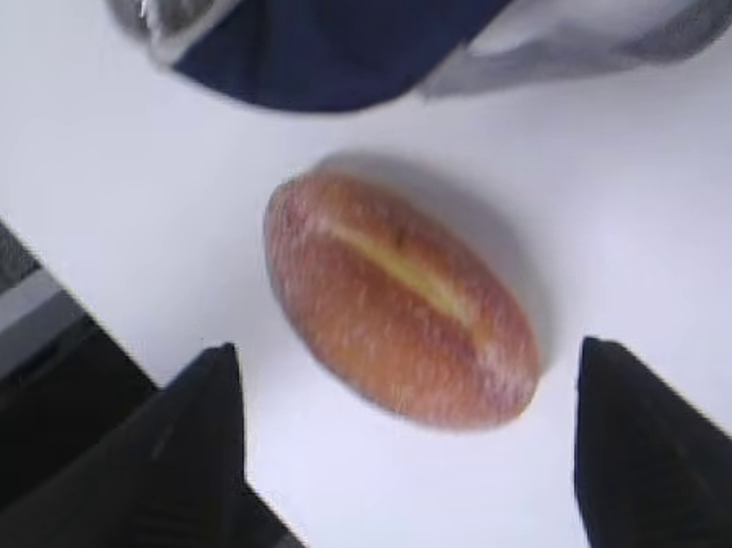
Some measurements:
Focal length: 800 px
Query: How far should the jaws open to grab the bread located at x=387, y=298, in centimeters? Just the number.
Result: 6.3
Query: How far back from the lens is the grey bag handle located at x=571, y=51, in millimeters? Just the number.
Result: 294
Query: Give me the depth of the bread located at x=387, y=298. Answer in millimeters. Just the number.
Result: 259
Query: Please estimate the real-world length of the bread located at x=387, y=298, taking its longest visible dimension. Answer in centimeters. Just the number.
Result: 11.5
